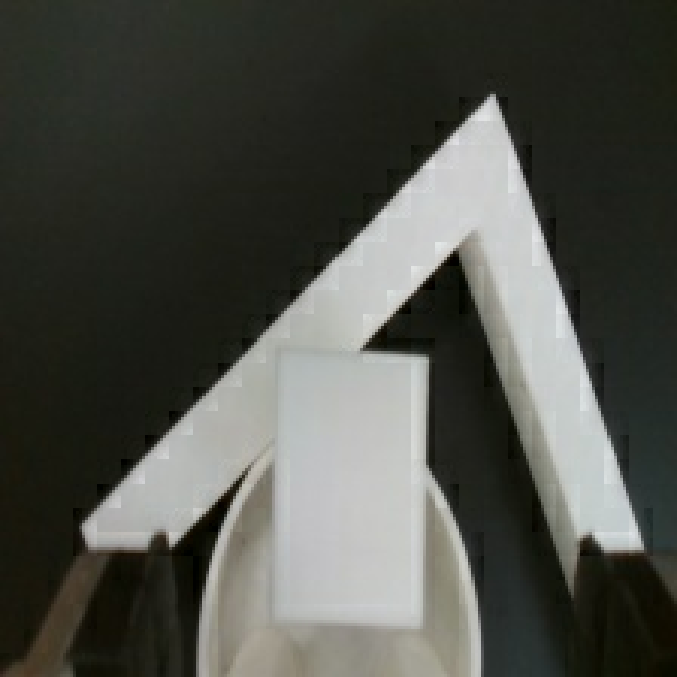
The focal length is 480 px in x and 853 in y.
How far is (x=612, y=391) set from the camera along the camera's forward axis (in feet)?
0.664

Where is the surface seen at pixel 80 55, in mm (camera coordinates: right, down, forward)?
(-106, -63, 193)

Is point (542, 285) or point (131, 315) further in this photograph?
point (131, 315)

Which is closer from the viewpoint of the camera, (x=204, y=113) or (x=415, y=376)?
(x=415, y=376)

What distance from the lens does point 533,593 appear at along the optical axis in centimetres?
20.2

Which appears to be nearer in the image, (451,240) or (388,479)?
(388,479)

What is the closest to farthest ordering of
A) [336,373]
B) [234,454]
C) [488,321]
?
[336,373], [234,454], [488,321]

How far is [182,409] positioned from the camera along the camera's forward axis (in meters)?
0.197

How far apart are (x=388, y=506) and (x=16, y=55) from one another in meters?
0.188

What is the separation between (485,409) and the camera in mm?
200

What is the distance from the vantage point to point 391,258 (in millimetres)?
169

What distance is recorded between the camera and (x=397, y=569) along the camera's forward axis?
0.334 ft

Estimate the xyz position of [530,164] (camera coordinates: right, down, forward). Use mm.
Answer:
(78, -40, 200)

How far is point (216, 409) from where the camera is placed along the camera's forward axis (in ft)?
0.546

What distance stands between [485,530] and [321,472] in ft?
0.403

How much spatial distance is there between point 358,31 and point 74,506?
0.523 ft

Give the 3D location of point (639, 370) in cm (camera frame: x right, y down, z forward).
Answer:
(12.5, 0.9, 20.3)

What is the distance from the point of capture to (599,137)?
0.201 metres

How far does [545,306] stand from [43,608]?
20.8 cm

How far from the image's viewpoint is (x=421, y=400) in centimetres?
10.2

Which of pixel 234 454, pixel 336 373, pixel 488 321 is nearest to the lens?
pixel 336 373

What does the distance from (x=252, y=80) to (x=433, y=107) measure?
0.246 feet

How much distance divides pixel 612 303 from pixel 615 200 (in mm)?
24
